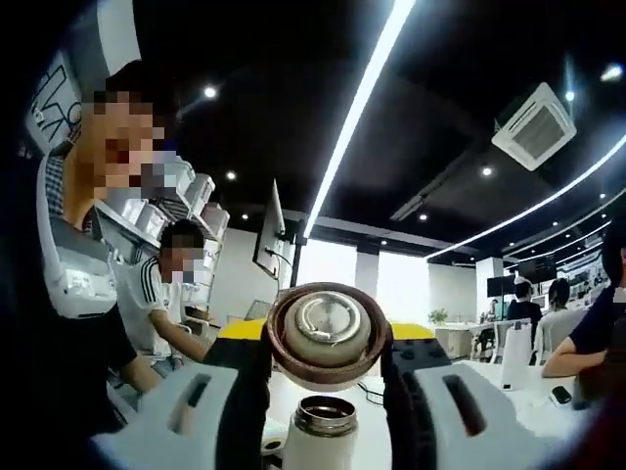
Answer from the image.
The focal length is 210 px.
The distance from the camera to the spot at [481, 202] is 114.4 in.
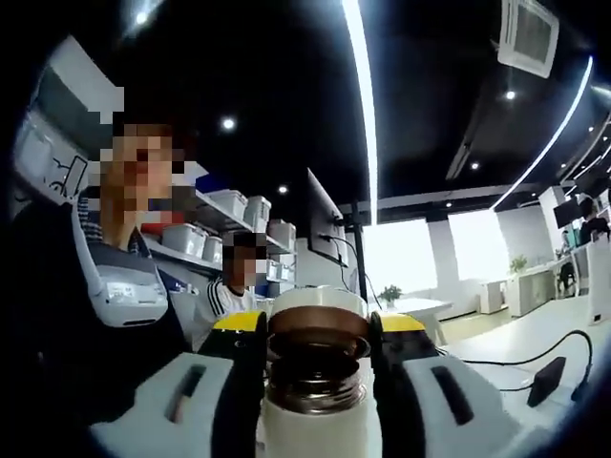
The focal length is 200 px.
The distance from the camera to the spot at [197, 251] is 57.9 in.
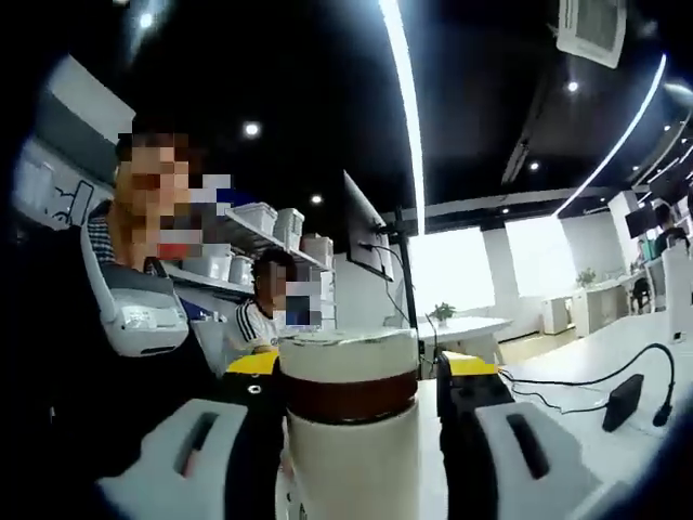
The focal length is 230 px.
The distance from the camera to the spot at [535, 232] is 156.2 in.
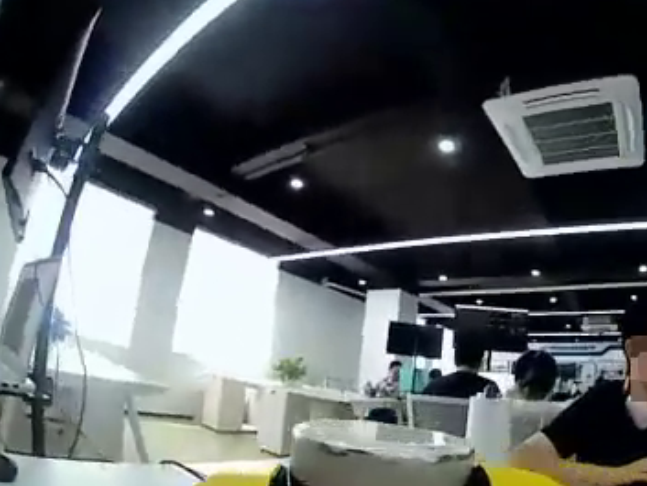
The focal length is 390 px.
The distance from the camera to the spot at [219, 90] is 118.6 in.
